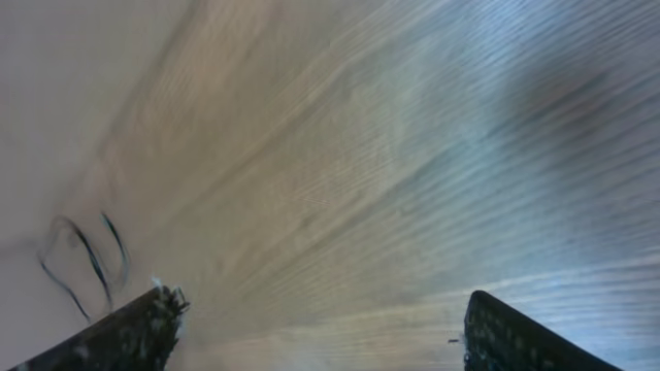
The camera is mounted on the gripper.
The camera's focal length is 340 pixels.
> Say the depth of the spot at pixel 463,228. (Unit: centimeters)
28.2 centimeters
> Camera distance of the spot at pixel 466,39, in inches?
9.4 inches
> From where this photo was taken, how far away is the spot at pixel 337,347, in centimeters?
40.3 centimeters
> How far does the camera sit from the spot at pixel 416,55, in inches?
10.2 inches
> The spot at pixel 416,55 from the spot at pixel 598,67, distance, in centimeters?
11.7 centimeters
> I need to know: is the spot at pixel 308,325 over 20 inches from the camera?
Nope
